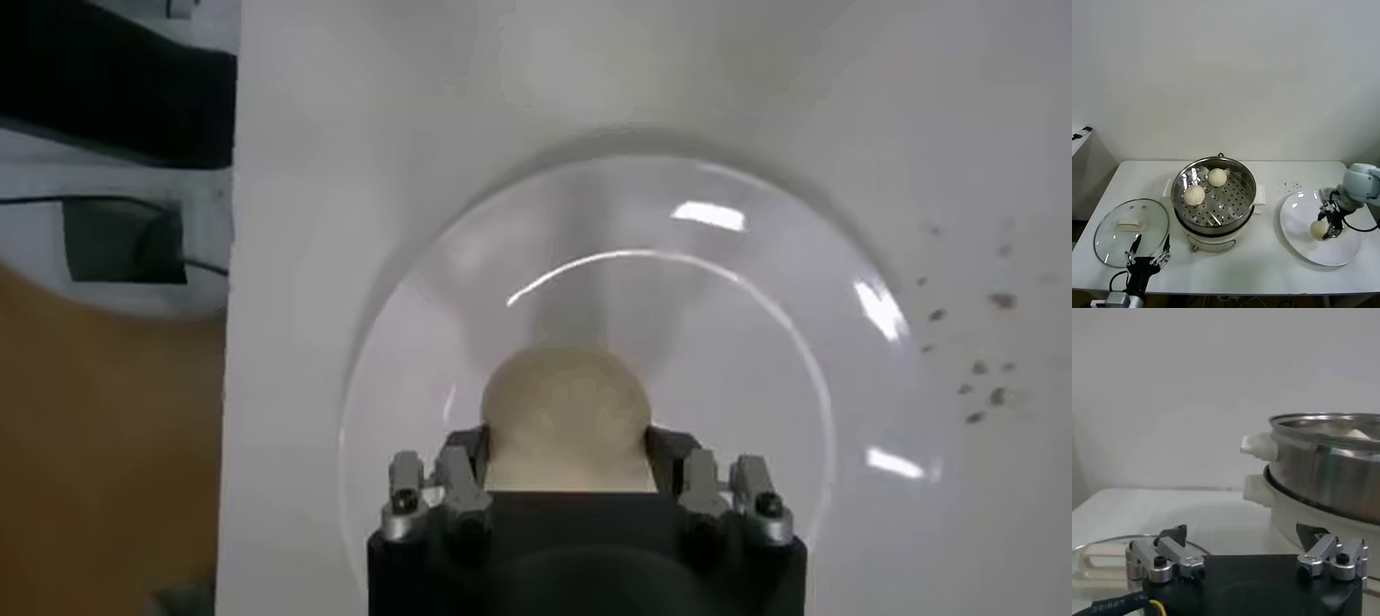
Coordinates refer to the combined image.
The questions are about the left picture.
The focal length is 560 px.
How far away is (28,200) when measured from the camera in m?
0.798

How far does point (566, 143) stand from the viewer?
31.4cm

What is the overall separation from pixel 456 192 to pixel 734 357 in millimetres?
182

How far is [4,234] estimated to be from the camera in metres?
0.798

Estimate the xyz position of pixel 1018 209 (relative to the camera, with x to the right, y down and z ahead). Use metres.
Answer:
(0.279, -0.061, 0.323)

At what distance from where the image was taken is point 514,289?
0.988ft

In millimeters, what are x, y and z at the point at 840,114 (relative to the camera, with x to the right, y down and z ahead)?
(173, -116, 320)

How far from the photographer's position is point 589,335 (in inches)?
12.16

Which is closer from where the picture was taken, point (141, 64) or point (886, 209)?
point (886, 209)

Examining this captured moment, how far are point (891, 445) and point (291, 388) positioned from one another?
33.9 cm

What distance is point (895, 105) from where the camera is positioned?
1.052ft

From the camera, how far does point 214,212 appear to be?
812mm

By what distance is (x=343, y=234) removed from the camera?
0.309 meters

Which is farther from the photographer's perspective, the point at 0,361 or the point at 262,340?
the point at 0,361

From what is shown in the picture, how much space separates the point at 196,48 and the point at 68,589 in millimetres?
1038

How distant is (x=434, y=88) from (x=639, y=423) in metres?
0.213
